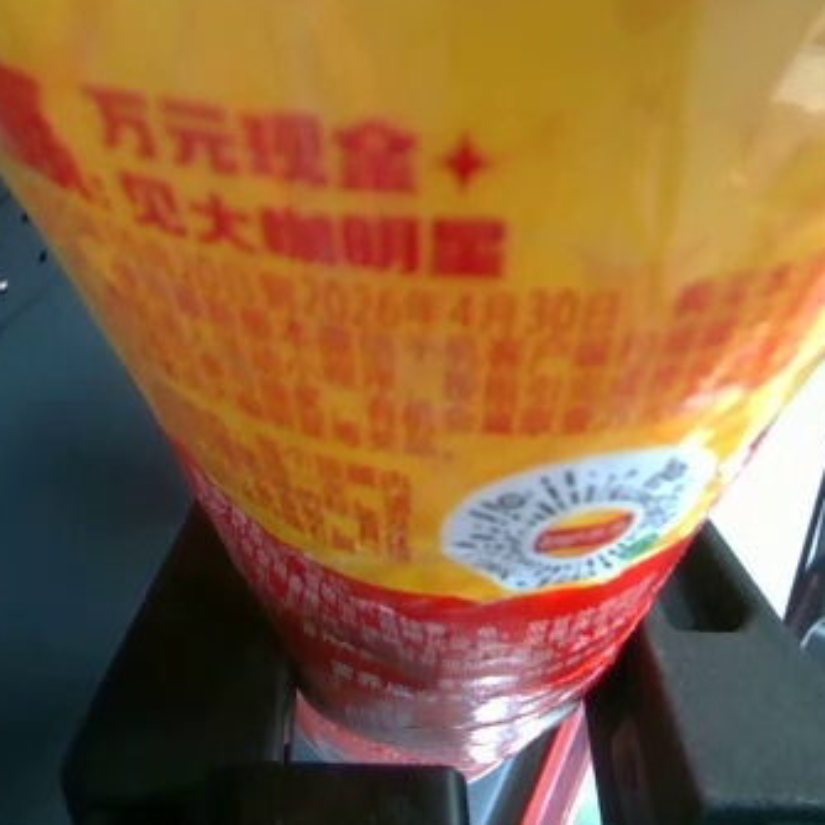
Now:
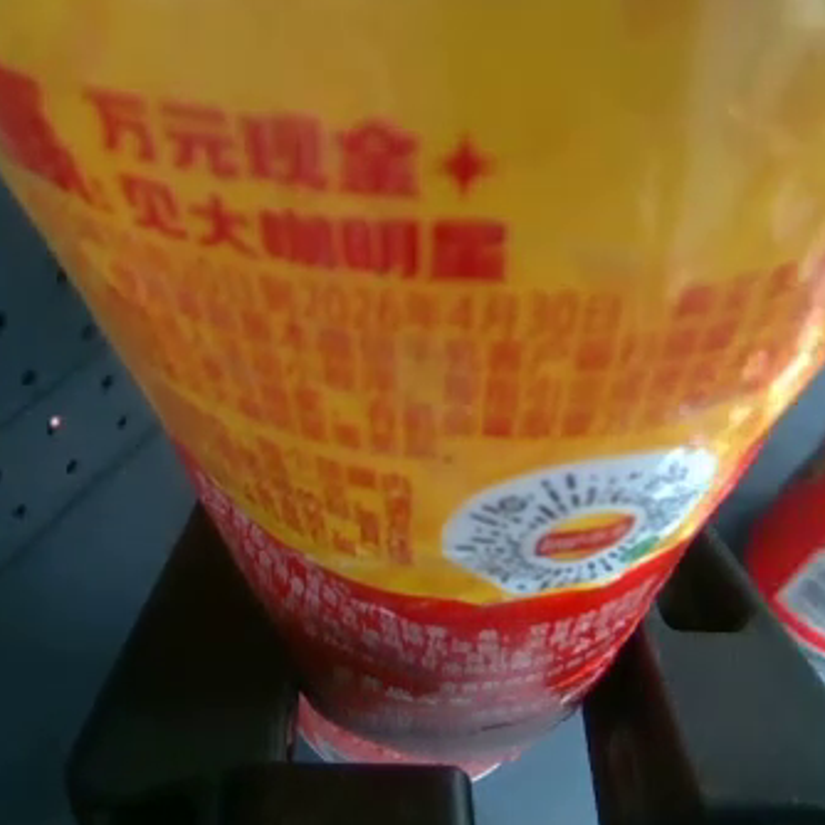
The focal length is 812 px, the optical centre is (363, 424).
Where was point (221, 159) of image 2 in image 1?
on the gripper
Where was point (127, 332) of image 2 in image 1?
on the gripper
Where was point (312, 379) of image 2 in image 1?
on the gripper
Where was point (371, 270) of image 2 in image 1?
on the gripper
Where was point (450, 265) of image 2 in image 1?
on the gripper
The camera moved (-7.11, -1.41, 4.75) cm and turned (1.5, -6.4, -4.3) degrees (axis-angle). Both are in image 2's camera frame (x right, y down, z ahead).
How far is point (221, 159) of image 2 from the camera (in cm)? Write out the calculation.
Match in image 1: it moves with the camera, so can't triangulate
Depth by eye ~ 3.4 cm
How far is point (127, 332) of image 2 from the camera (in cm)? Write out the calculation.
Match in image 1: it moves with the camera, so can't triangulate
Depth by eye ~ 4.9 cm
